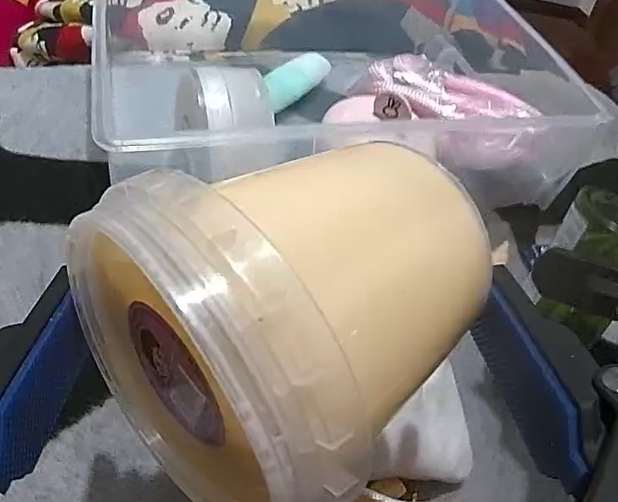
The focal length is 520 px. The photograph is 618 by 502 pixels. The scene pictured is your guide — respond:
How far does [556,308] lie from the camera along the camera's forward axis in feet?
0.614

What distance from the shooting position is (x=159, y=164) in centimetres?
17.3

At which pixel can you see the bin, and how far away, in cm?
[564, 85], 26.6 cm

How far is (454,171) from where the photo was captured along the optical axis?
241 millimetres

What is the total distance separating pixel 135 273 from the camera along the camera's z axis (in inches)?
3.09

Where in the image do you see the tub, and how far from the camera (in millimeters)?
(284, 331), 72 millimeters

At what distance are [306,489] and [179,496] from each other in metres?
0.111

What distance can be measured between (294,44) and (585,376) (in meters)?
0.301

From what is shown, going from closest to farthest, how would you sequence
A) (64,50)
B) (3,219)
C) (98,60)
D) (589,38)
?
1. (98,60)
2. (3,219)
3. (64,50)
4. (589,38)

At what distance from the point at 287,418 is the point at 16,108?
25.2 cm

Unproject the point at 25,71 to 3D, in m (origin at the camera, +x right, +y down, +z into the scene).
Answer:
(-0.169, -0.099, 0.263)

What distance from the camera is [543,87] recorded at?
0.925 feet

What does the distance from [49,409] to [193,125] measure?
0.140 metres

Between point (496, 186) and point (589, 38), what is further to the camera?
point (589, 38)

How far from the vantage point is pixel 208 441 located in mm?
91

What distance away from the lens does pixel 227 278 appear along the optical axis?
0.072 m

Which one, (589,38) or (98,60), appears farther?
(589,38)

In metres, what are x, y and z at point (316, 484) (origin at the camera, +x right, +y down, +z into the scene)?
(0.001, 0.038, 0.077)

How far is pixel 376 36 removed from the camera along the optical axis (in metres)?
0.344
